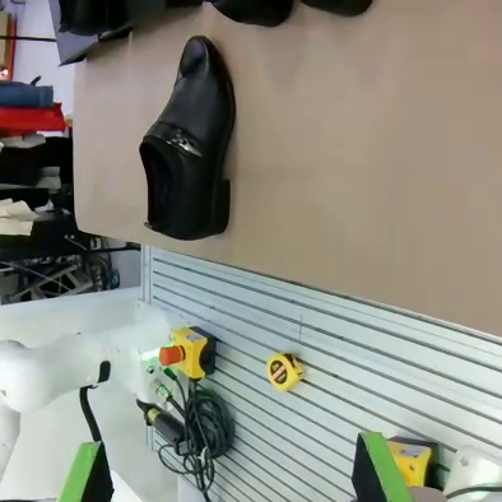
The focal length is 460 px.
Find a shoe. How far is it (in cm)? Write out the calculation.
Location: (182, 149)
Edges: (146, 135), (228, 140)
Size in pixels = √((228 − 146)² + (140 − 135)²) = 82 px
Real size ≈ 10.1 cm
Distance from the camera = focal length × real size ÷ size in pixels = 460 × 10.1 ÷ 82 = 56.7 cm
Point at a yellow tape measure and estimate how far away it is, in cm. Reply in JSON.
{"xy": [284, 372], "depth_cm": 73.5}
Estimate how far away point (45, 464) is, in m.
2.03
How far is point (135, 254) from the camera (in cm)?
306.5
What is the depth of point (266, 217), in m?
0.54
